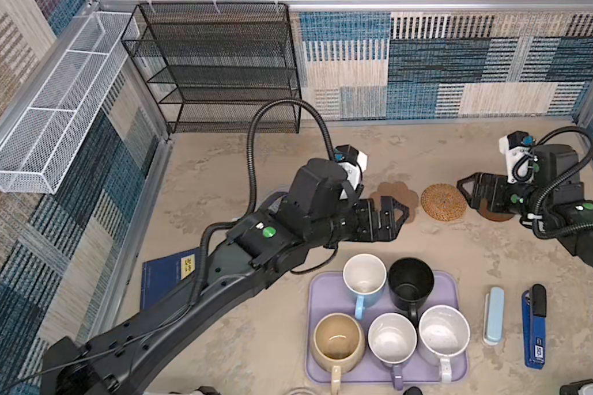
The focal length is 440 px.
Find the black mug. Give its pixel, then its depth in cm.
(411, 279), 87.2 cm
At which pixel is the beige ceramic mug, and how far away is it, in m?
(339, 340), 0.850 m
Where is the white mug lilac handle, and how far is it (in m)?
(392, 337), 0.836 m
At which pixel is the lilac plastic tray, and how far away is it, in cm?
(362, 327), 79.7 cm
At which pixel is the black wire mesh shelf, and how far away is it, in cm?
(210, 68), 112.1 cm
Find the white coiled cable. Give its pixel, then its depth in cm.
(293, 390), 78.8 cm
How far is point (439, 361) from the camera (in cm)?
75.6
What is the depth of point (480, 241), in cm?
99.8
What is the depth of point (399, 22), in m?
1.033
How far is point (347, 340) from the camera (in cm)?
84.4
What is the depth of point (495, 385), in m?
0.807
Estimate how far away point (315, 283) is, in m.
0.918
